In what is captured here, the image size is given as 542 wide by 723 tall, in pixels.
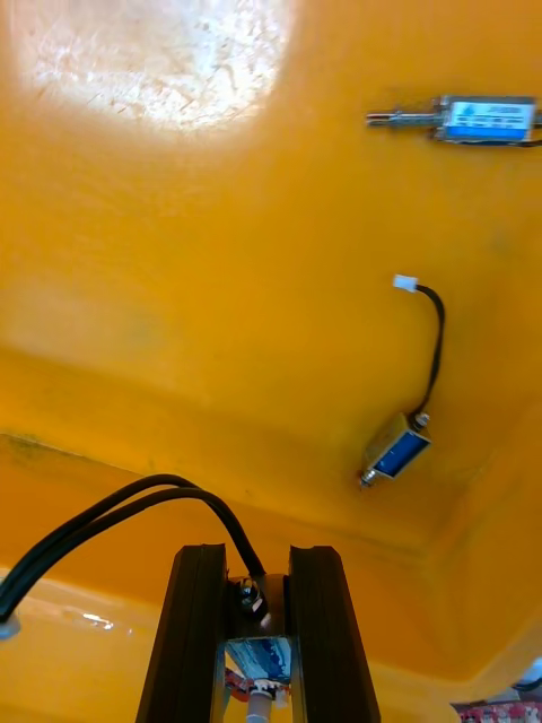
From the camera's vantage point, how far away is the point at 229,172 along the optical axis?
0.169 m

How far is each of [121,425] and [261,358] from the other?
0.265 feet

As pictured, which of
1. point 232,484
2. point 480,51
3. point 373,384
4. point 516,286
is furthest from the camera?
point 232,484

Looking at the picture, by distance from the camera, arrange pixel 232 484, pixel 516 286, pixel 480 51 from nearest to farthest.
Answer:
pixel 480 51, pixel 516 286, pixel 232 484

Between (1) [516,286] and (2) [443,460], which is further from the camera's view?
(2) [443,460]

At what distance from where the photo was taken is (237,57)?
0.502 feet

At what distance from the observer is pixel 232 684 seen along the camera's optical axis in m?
0.303

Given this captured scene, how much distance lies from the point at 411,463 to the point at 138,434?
0.140 metres

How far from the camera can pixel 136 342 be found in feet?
0.665

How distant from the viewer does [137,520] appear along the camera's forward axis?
215 millimetres

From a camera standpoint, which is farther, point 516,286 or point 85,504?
point 85,504

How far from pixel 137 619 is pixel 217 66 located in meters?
0.218

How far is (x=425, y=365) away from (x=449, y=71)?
114mm

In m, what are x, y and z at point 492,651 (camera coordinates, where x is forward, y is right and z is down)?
(0.187, 0.099, 0.128)

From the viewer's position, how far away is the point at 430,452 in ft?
0.724

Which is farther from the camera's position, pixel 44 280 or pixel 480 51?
pixel 44 280

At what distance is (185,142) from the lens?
0.166 metres

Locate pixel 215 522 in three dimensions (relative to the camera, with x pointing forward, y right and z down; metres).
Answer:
(0.229, -0.023, 0.089)

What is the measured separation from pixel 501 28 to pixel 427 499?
20.6cm

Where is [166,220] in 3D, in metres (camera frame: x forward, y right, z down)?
(0.178, -0.038, -0.052)

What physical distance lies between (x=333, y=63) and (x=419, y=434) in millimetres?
152

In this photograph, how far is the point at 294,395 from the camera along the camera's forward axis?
0.691ft

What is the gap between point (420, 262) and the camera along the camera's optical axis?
180 millimetres
